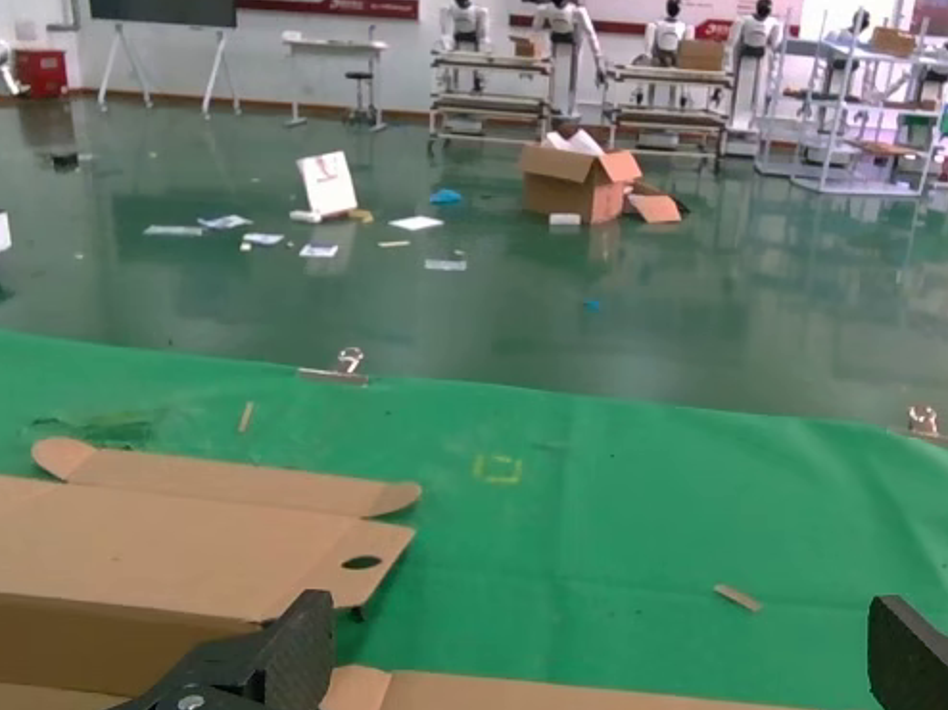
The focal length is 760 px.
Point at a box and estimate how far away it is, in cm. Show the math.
Position in the image: (563, 181)
Opposite edges: (524, 180), (624, 189)
Span in the image = √((624 - 524)² + (189 - 180)²) = 100 px
Physical span ≈ 58.7 cm
Distance from the camera = focal length · physical span / span in the image = 760 · 58.7 / 100 = 446.1 cm
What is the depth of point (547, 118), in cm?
608.9
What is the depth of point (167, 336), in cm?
258.3
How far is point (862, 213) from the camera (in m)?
4.56
